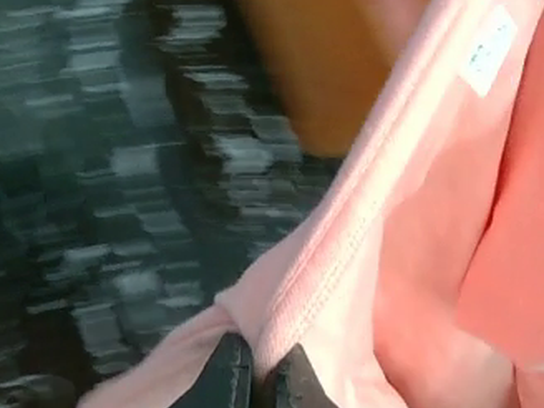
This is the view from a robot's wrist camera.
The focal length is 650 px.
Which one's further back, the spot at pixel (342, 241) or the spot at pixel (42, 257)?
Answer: the spot at pixel (42, 257)
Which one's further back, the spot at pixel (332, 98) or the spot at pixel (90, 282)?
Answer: the spot at pixel (332, 98)
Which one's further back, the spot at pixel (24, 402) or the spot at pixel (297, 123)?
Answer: the spot at pixel (297, 123)
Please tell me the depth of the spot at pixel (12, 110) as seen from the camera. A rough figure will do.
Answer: 521 mm
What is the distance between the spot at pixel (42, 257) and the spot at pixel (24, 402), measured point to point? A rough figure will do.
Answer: 110 mm
